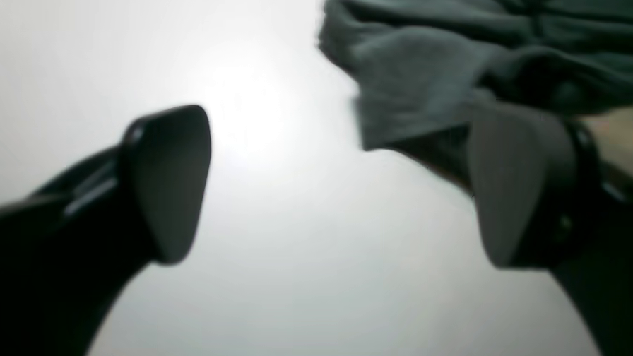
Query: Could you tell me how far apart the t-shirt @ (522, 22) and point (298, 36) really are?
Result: 15.7 centimetres
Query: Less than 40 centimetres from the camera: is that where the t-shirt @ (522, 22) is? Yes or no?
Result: yes
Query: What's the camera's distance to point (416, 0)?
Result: 23.2 centimetres
